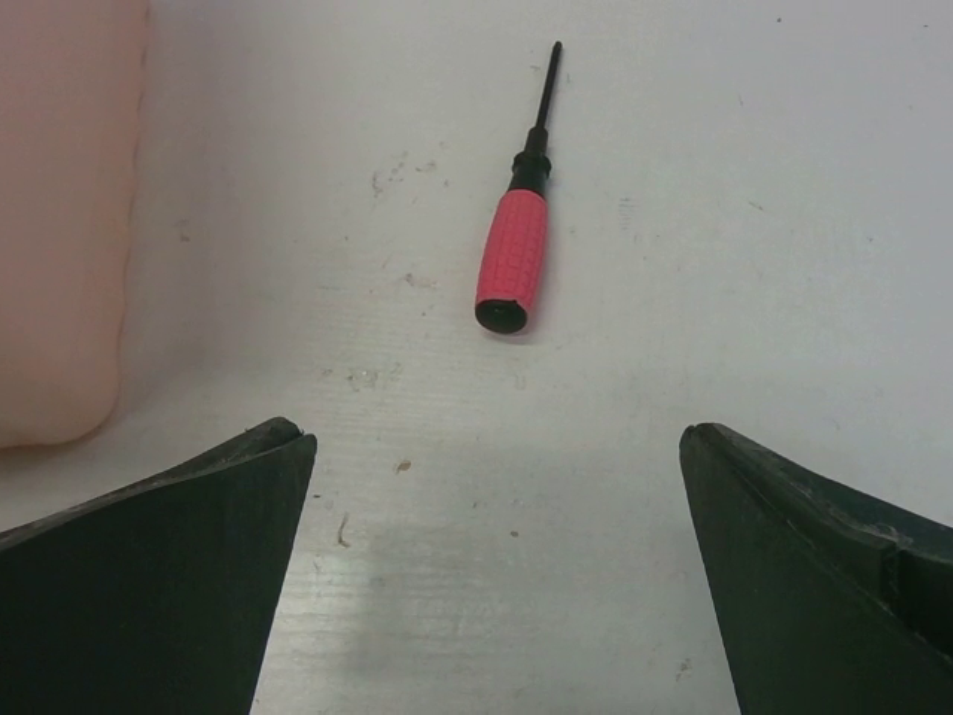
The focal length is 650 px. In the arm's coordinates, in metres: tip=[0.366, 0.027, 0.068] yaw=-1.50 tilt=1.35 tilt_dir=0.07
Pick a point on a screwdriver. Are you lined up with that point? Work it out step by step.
Screwdriver: pixel (518, 227)
Spot straight below the gripper: (494, 509)
Offset right in the picture ~ 0.008 m
Offset up in the picture ~ 0.098 m
Picture right, in the arm's axes = (cos(yaw), sin(yaw)) = (cos(-1.50), sin(-1.50)) = (0.071, -0.997)
Picture up, in the arm's axes = (-sin(yaw), cos(yaw)) = (0.997, 0.071)
Move = offset right * picture right + offset up * picture up = 0.008 * (0.071, -0.997) + 0.098 * (0.997, 0.071) = (0.098, -0.001) m
Target = tip + move = (0.366, 0.027) + (0.098, -0.001) = (0.464, 0.026) m
Length of the move = sqrt(0.098**2 + (-0.001)**2) = 0.098 m
Lined up (within 0.02 m)? 0.098 >= 0.02, so no
